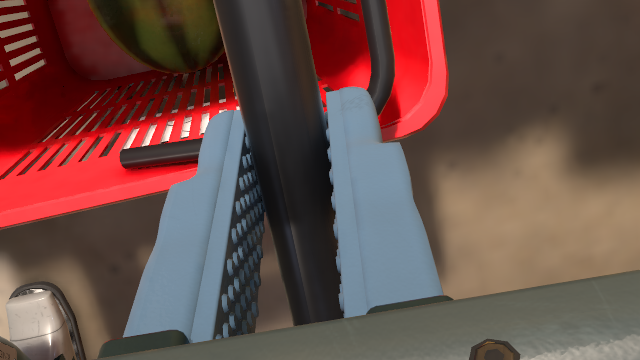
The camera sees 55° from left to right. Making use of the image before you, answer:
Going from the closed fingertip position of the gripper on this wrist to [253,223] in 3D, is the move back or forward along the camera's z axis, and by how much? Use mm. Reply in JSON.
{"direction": "back", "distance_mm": 24}

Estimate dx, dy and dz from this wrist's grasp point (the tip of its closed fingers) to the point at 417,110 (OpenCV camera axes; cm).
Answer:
(8.8, -4.7, 35.8)

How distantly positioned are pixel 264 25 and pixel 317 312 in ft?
0.215

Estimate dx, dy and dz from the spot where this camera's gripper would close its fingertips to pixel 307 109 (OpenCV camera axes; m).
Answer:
(0.004, -0.003, -0.024)

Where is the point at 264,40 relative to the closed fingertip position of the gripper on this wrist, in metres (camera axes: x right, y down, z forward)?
(-0.005, -0.016, -0.031)

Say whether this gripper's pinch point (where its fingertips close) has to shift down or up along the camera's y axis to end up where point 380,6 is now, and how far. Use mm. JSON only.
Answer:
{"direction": "up", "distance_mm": 110}

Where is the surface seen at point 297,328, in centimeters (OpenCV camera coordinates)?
(-0.2, 1.6, 6.7)

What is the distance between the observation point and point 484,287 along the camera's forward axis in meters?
1.102

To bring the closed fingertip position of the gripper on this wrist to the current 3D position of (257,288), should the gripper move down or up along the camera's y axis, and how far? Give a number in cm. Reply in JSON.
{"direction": "down", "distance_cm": 3.3}

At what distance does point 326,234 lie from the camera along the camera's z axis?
5.34 inches

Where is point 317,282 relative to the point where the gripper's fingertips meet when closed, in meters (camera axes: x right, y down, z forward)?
(0.006, 0.035, -0.014)

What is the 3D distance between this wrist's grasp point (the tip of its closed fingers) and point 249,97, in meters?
0.028

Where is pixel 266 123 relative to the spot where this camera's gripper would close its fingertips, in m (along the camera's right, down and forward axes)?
(-0.005, 0.000, -0.025)

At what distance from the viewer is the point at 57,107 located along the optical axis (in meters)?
0.787

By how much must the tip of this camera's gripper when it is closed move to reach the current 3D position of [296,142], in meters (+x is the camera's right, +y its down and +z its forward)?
(0.001, 0.004, -0.024)

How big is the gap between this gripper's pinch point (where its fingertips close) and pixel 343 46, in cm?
59.5

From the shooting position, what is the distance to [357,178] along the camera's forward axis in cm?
11.1

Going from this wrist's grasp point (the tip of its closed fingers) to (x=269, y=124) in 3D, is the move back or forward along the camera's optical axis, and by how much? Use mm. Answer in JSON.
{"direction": "back", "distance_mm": 25}
